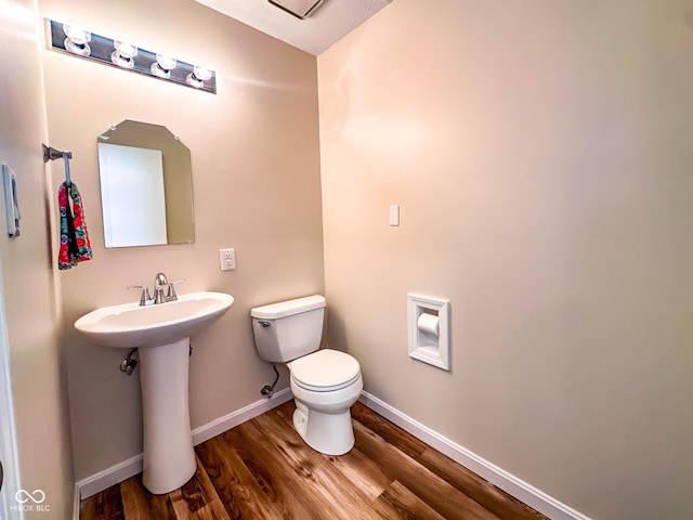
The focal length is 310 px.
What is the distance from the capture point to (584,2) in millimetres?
1049

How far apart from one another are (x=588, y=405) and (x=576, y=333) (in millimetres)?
273

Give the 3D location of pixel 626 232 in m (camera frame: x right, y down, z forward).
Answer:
(0.94, -0.09, 1.02)

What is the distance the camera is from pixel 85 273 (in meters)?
1.35

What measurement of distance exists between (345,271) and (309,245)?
12.8 inches

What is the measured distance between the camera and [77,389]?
53.4 inches

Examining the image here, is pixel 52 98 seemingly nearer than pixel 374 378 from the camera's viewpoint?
Yes

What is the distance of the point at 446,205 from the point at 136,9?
1.73 metres

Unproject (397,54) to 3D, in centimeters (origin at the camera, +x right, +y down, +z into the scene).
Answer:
(27, -109, 163)

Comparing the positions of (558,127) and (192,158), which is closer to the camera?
(558,127)

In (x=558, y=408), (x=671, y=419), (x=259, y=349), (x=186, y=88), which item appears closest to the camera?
(x=671, y=419)

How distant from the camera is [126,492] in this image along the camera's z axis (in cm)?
142

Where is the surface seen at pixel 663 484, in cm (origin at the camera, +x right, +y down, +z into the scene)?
(105, 75, 101)

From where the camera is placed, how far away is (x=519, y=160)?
1242 millimetres

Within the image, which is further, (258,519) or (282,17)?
(282,17)

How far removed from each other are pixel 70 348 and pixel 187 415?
1.95 ft

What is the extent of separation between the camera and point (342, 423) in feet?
5.41

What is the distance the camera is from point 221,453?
165 cm

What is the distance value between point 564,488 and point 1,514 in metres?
1.66

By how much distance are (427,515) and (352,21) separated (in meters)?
2.52

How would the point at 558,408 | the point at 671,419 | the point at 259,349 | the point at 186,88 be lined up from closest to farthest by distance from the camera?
the point at 671,419
the point at 558,408
the point at 186,88
the point at 259,349

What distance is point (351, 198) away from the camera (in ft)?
6.49

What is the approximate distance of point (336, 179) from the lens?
6.81 feet
